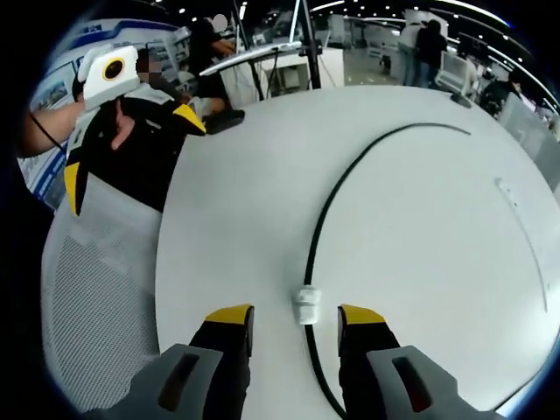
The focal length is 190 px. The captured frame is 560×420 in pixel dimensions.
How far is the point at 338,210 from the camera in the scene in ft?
0.645

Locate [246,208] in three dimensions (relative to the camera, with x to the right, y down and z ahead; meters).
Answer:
(-0.051, -0.011, 0.219)

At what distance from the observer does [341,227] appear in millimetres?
185

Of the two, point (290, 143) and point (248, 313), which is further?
point (290, 143)

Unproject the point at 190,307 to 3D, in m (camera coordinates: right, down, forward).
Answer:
(-0.103, 0.095, 0.159)

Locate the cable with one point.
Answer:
(326, 206)

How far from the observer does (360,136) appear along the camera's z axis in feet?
0.875

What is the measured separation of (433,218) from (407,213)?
0.122 feet

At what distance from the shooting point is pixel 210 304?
0.159 meters

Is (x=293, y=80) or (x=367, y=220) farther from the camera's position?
(x=293, y=80)

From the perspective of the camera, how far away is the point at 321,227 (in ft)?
0.604

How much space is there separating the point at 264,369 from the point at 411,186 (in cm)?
25.8

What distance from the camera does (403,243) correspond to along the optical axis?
0.161 m

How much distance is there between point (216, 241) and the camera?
20.1 centimetres

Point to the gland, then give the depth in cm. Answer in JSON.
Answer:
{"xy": [306, 306], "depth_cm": 14.0}

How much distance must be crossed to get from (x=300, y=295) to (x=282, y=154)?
0.203 m

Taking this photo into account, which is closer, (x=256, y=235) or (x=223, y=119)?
(x=256, y=235)

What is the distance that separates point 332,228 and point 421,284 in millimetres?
109

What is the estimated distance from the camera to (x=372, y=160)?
23.2cm
